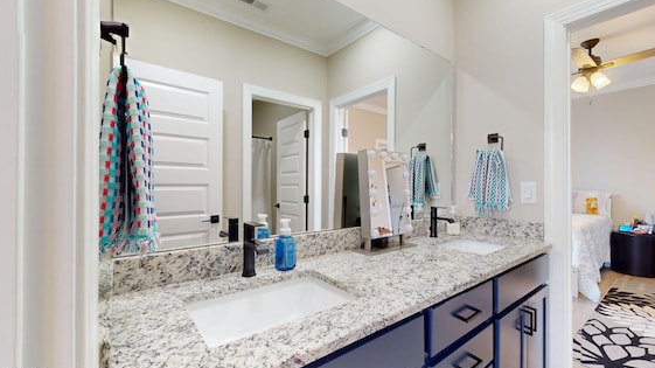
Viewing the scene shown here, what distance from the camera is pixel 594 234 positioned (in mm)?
3286

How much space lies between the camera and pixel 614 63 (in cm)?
268

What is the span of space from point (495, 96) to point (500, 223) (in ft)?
2.50

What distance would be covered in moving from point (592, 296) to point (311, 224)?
10.0ft

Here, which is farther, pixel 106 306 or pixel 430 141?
pixel 430 141

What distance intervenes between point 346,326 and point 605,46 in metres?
4.10

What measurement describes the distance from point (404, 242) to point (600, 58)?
129 inches

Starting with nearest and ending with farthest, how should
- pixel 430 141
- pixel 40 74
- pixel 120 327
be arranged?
pixel 40 74 → pixel 120 327 → pixel 430 141

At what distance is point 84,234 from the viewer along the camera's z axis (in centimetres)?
27

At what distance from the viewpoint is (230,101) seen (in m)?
1.08

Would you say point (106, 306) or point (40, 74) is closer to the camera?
point (40, 74)

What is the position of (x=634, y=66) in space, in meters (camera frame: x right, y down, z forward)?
(3.61, -1.39, 3.42)

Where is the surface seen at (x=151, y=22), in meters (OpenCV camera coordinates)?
(-0.55, -0.50, 0.91)

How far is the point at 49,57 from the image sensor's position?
246 millimetres

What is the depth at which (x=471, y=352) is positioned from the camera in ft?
3.19

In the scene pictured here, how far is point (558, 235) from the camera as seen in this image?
152cm

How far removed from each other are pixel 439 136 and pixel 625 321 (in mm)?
2261

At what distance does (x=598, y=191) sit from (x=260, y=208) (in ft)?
17.3

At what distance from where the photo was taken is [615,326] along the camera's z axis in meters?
2.29

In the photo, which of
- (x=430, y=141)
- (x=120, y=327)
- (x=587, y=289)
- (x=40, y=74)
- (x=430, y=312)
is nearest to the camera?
(x=40, y=74)

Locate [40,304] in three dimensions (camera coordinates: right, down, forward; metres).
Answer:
(-0.23, 0.10, 0.24)

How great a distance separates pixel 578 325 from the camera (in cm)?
233

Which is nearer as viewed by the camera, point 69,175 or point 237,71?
point 69,175
